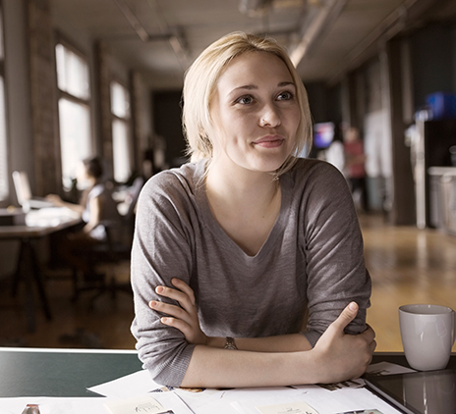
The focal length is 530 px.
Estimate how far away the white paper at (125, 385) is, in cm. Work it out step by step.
Opposite edges: (88, 389), (162, 385)
Actual size ≈ 13.7 cm
Size in the image = √((162 − 88)² + (389 − 385)²) = 74 px
Depth = focal length × actual size ÷ size in the image = 530 × 13.7 ÷ 74 = 98.1 cm
